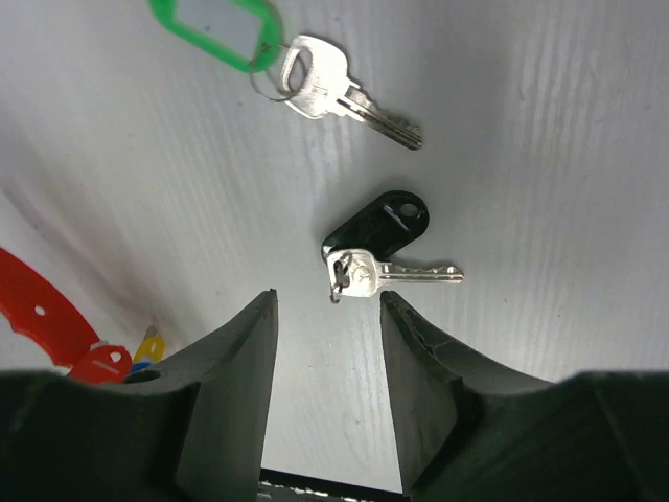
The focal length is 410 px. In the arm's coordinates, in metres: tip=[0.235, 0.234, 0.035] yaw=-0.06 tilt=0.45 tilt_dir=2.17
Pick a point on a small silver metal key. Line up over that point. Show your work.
Small silver metal key: at (359, 276)
Where the gripper would land: (345, 266)
Offset right in the image ≈ 0.005 m
Offset up in the image ≈ -0.005 m
Image right, in the arm's axes = (cos(yaw), sin(yaw)) = (cos(-0.06), sin(-0.06)) = (0.998, -0.060)
Image up, in the arm's axes = (-sin(yaw), cos(yaw)) = (0.060, 0.998)
Move = offset right × image right + offset up × image up = 0.005 × (0.998, -0.060) + (-0.005) × (0.060, 0.998) = (0.005, -0.005) m
New position = tip + move = (0.235, 0.234) + (0.005, -0.005) = (0.240, 0.229) m
Distance to move = √(0.005² + (-0.005)²) = 0.007 m
Lined up before moving (within 0.02 m)? 0.007 < 0.02, so yes
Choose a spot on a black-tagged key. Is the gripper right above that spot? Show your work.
Black-tagged key: at (393, 220)
Where the gripper would land: (345, 266)
Offset right in the image ≈ 0.018 m
Offset up in the image ≈ 0.024 m
Image right, in the arm's axes = (cos(yaw), sin(yaw)) = (cos(-0.06), sin(-0.06)) = (0.998, -0.060)
Image up, in the arm's axes = (-sin(yaw), cos(yaw)) = (0.060, 0.998)
Move = offset right × image right + offset up × image up = 0.018 × (0.998, -0.060) + 0.024 × (0.060, 0.998) = (0.019, 0.023) m
New position = tip + move = (0.235, 0.234) + (0.019, 0.023) = (0.254, 0.257) m
Distance to move = √(0.019² + 0.023²) = 0.030 m
Lined up (within 0.02 m)? 0.030 ≥ 0.02, so no
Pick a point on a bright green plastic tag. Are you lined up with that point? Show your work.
Bright green plastic tag: at (237, 31)
Where the gripper would land: (345, 266)
Offset right in the image ≈ -0.037 m
Offset up in the image ≈ 0.085 m
Image right, in the arm's axes = (cos(yaw), sin(yaw)) = (cos(-0.06), sin(-0.06)) = (0.998, -0.060)
Image up, in the arm's axes = (-sin(yaw), cos(yaw)) = (0.060, 0.998)
Move = offset right × image right + offset up × image up = -0.037 × (0.998, -0.060) + 0.085 × (0.060, 0.998) = (-0.032, 0.087) m
New position = tip + move = (0.235, 0.234) + (-0.032, 0.087) = (0.203, 0.321) m
Distance to move = √((-0.032)² + 0.087²) = 0.093 m
Lined up (within 0.02 m)? 0.093 ≥ 0.02, so no
